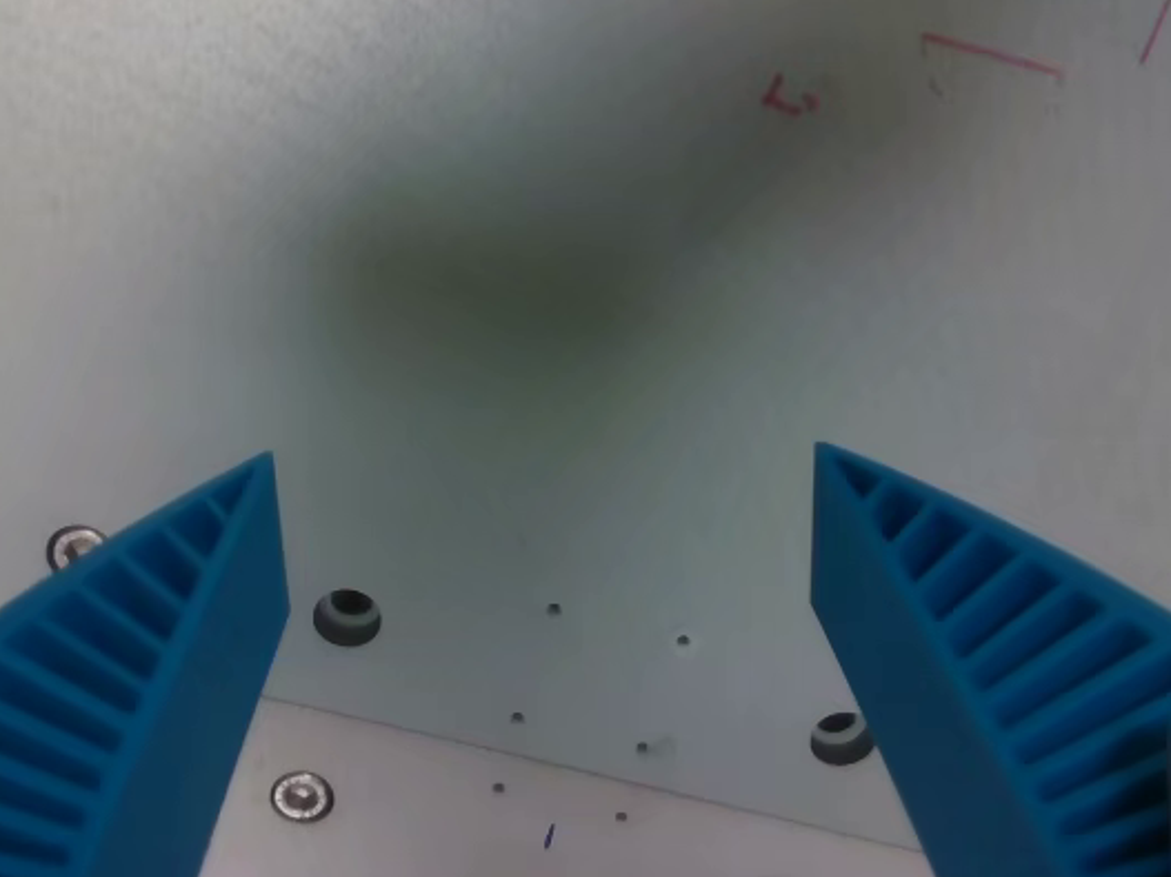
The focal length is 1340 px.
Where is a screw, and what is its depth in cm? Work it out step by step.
Location: (303, 798)
Opposite edges: (269, 797), (334, 797)
Apparent size = 334 - 269 = 65 px
Physical size: about 1.8 cm
Distance from the camera = focal length * physical size / apparent size = 1340 * 1.8 / 65 = 37.1 cm
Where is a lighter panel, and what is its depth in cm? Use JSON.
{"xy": [483, 818], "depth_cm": 39.0}
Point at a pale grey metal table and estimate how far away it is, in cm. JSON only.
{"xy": [483, 107], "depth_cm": 31.0}
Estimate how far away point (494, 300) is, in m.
0.329
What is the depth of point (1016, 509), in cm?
35.2
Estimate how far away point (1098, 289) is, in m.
0.329
